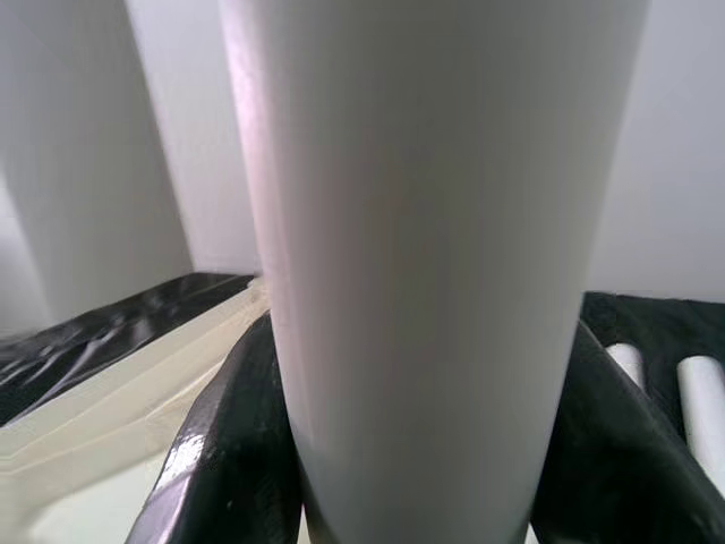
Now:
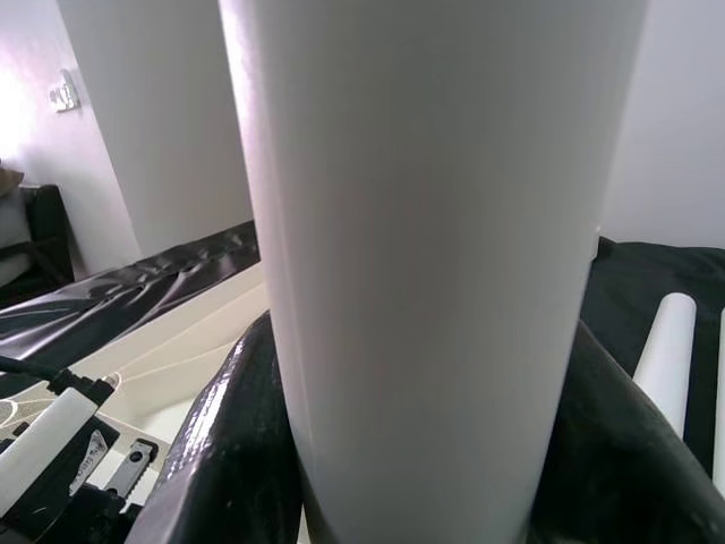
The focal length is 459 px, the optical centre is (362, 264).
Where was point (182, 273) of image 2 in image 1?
[93, 342]
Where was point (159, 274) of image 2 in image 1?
[66, 345]
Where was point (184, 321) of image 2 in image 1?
[88, 397]
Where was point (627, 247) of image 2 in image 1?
hidden
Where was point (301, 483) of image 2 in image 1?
on the gripper
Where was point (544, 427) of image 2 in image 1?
on the gripper
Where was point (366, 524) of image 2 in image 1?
on the gripper
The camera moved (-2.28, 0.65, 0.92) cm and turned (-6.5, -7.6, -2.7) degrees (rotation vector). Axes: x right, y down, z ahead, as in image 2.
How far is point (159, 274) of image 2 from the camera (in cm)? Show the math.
Match in image 1: (66, 345)
Lens distortion: small
With the camera's turn undone = (66, 345) rotated by (6.5, 7.6, 2.7) degrees = (147, 277)
Parallax in x = 147 - 159 = -12 px
Pixels from centre = 147 - 362 = -215 px
Depth = (focal length * move right - pixels from centre * move ahead) / parallax = (459 * (-2.28) - (-215) * 0.92) / (-12) = (-1046.52 - (-197.8)) / (-12) = -848.72 / (-12) = 70.7 cm
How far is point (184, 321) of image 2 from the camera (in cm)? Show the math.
Match in image 1: (88, 397)
Lens distortion: small
With the camera's turn undone = (88, 397) rotated by (6.5, 7.6, 2.7) degrees = (166, 325)
Parallax in x = 166 - 184 = -18 px
Pixels from centre = 166 - 362 = -196 px
Depth = (focal length * move right - pixels from centre * move ahead) / parallax = (459 * (-2.28) - (-196) * 0.92) / (-18) = (-1046.52 - (-180.32)) / (-18) = -866.2 / (-18) = 48.1 cm
